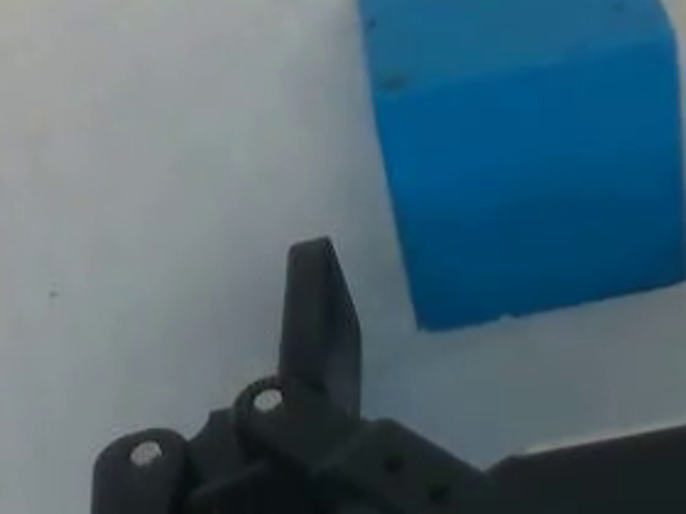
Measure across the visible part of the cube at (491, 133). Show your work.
Real span ≈ 4.6 cm
Edge pixels: (383, 155), (681, 95)
Span in the image = √((681 − 383)² + (155 − 95)²) = 304 px
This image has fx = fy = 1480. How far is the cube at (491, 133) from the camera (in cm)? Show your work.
Depth = focal length × real span / span in the image = 1480 × 4.6 / 304 = 22.4 cm
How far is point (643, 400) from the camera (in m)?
0.33
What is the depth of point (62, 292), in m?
0.30
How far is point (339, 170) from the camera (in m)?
0.29
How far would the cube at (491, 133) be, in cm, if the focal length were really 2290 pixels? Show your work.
Depth = focal length × real span / span in the image = 2290 × 4.6 / 304 = 34.7 cm
